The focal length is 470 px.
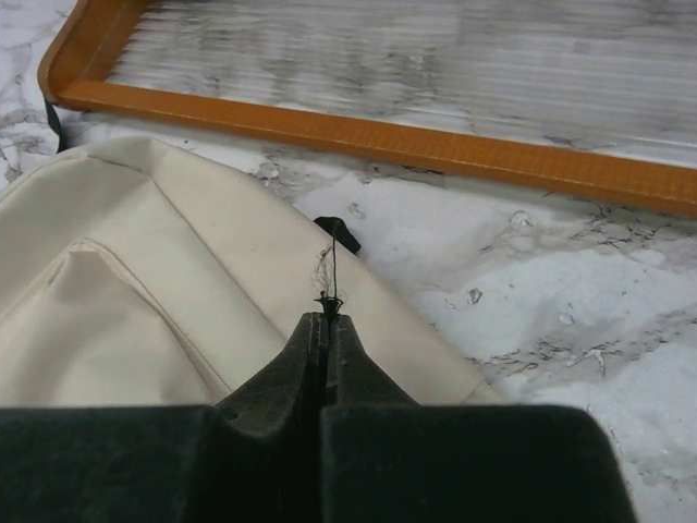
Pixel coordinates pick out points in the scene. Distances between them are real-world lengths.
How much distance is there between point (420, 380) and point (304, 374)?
10.5 cm

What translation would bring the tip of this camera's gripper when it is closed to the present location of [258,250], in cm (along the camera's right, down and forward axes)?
(-3.4, -2.5, 5.5)

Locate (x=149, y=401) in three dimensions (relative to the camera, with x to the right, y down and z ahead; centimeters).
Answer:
(-7.7, 5.4, 18.1)

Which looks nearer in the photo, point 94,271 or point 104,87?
point 94,271

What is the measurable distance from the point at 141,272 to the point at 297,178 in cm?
11.1

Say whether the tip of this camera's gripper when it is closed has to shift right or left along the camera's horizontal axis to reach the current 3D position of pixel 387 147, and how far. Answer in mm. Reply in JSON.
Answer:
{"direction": "right", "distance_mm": 25}

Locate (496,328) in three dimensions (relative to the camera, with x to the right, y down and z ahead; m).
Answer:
(0.069, 0.031, 0.219)

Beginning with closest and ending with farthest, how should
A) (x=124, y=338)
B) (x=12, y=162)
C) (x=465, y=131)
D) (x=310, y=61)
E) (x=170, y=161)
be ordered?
(x=124, y=338) → (x=170, y=161) → (x=465, y=131) → (x=310, y=61) → (x=12, y=162)

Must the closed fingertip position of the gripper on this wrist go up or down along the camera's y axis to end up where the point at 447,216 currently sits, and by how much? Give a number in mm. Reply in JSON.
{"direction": "up", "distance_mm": 43}

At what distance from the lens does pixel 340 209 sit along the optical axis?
265 mm

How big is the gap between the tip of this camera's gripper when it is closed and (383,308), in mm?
52

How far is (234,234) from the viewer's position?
0.206m

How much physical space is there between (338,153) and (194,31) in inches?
7.31

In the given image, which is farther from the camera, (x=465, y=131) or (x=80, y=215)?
(x=465, y=131)

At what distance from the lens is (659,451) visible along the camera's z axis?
18.5 cm

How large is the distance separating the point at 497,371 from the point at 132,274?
16.7 cm

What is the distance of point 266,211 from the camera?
20.6 cm

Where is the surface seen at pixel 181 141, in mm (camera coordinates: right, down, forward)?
(-112, -81, 316)

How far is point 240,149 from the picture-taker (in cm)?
30.0

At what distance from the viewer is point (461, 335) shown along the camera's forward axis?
0.223 metres

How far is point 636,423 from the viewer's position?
191mm

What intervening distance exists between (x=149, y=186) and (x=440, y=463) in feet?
0.694

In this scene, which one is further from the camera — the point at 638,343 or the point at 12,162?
the point at 12,162

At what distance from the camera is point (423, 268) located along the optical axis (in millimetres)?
239

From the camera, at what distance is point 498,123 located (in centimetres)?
25.3

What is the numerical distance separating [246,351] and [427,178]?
0.135 metres

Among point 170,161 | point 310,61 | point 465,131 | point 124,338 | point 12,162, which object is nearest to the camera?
point 124,338
